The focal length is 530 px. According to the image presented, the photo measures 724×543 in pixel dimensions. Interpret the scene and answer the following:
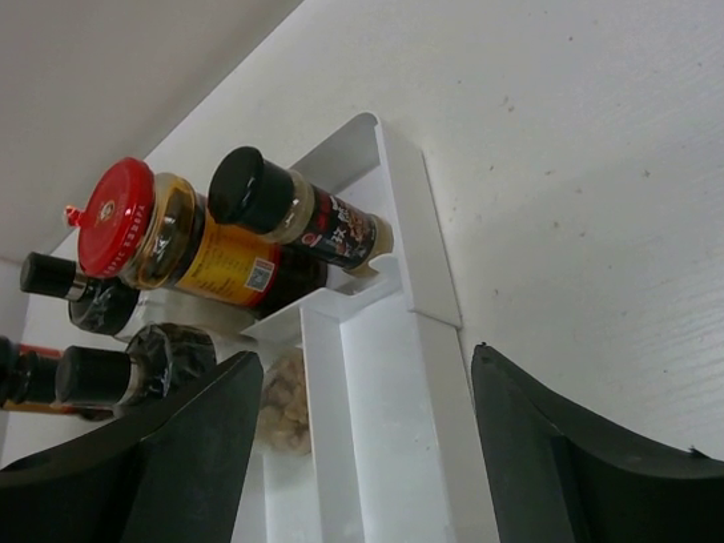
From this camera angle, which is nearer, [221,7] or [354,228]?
[354,228]

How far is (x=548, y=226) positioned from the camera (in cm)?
25.7

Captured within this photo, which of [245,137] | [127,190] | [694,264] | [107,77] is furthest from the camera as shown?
[107,77]

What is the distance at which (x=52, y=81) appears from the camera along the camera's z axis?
570mm

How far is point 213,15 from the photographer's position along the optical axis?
52.4cm

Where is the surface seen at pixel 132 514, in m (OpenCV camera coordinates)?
(-0.033, 0.034, 0.074)

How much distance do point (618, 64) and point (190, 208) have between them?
0.231 meters

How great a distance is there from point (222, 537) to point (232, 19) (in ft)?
1.726

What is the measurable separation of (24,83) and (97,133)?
9.0 cm

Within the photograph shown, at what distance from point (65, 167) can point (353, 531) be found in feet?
2.043

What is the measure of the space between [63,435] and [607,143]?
1.996ft

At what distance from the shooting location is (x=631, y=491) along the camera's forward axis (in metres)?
0.054

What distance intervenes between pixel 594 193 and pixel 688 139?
4.4 cm

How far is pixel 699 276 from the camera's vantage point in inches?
8.08

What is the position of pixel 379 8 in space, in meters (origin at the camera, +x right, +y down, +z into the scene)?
(0.014, -0.201, 0.406)

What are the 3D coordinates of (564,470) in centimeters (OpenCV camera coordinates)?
(3.0, 2.9, 7.4)

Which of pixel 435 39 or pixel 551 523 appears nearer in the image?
pixel 551 523

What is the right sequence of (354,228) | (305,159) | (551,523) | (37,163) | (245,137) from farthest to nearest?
(37,163), (245,137), (305,159), (354,228), (551,523)

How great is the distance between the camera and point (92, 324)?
329 millimetres

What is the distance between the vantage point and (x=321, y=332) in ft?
1.029

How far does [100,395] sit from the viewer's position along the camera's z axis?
232 millimetres

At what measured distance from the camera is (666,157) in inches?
8.99

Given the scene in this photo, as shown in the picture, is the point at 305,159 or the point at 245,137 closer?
the point at 305,159
